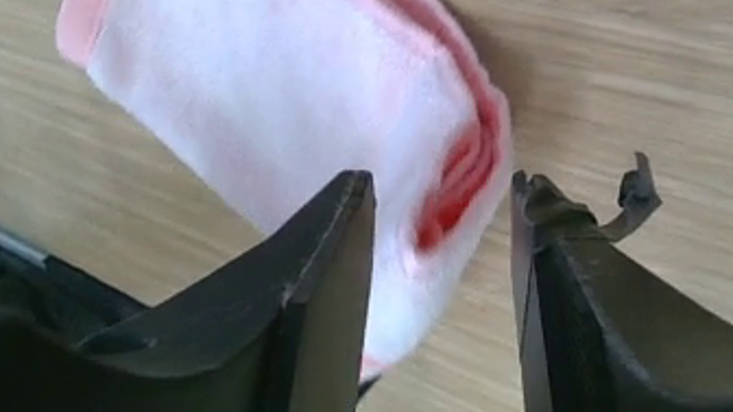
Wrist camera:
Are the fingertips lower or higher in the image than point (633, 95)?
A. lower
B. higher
A
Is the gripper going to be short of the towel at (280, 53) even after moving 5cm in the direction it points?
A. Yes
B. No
A
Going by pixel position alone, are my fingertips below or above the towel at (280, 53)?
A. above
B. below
B
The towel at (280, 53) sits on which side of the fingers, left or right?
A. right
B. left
B
